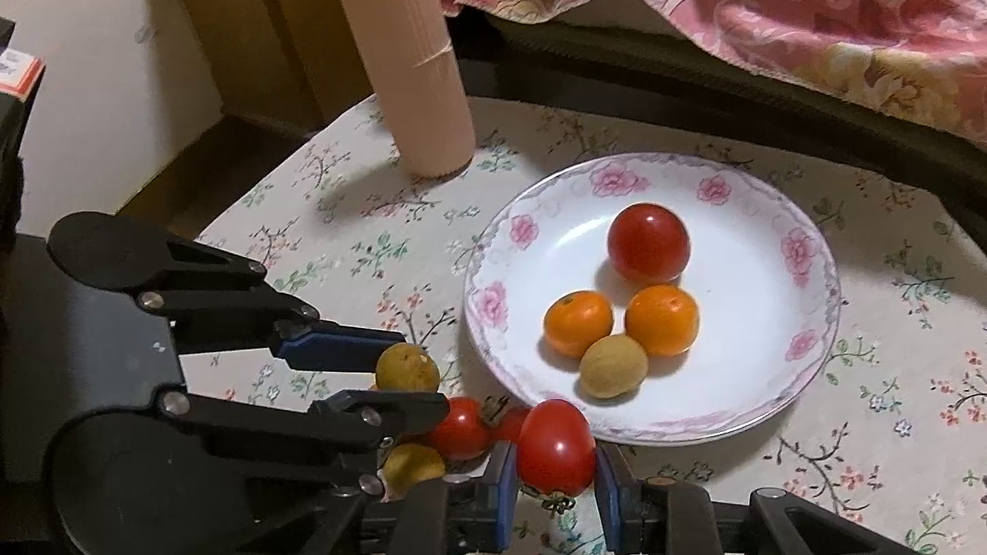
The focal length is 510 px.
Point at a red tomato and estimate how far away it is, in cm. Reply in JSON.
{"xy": [555, 448], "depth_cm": 13.5}
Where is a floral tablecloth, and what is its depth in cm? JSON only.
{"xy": [909, 383], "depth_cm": 21.1}
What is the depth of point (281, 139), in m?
0.851
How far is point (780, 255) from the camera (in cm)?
25.0
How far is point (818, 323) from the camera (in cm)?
21.0
